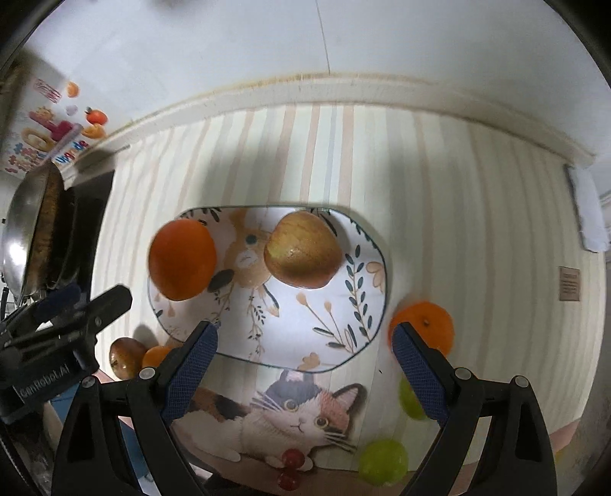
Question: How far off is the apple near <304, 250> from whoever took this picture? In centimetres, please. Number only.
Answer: 18.3

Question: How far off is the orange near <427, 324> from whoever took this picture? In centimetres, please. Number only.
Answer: 17.0

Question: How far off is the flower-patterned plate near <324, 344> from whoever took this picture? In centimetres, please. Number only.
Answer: 22.0

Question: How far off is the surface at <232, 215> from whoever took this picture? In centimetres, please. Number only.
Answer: 25.1

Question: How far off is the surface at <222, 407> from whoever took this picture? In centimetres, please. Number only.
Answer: 23.9

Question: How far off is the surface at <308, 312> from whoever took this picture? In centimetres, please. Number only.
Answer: 23.3

